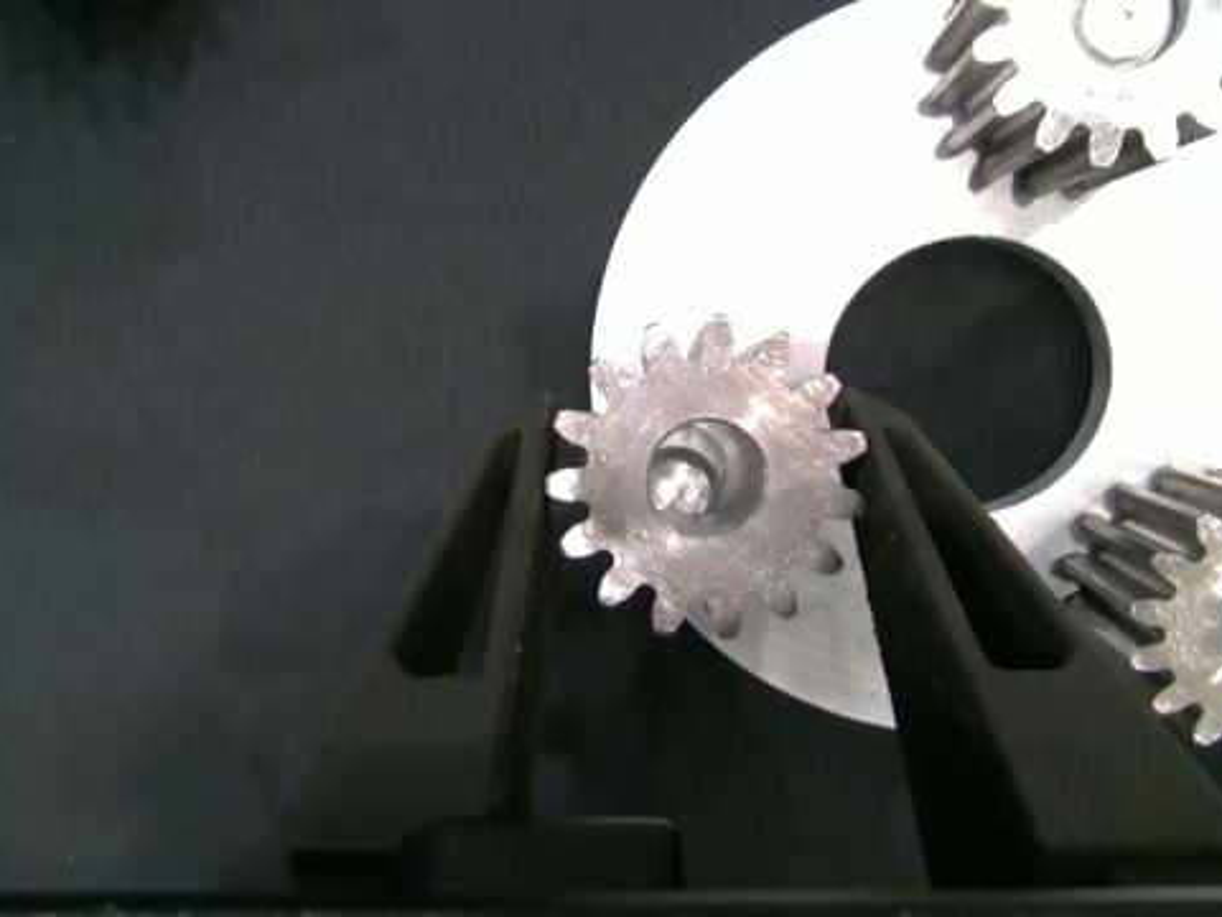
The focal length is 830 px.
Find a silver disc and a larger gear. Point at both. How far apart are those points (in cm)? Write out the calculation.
Silver disc: at (800, 189), depth ≈ 14.6 cm
Larger gear: at (711, 487), depth ≈ 11.1 cm
Gap across the image ≈ 5.5 cm
Depth gap = 14.6 - 11.1 = 3.5 cm
Straight-line distance = sqrt(gap across the image^2 + depth gap^2) = sqrt(5.5^2 + 3.5^2) = 6.5 cm
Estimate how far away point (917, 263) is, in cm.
15.2
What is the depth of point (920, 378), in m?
0.155
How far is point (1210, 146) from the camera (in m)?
0.137
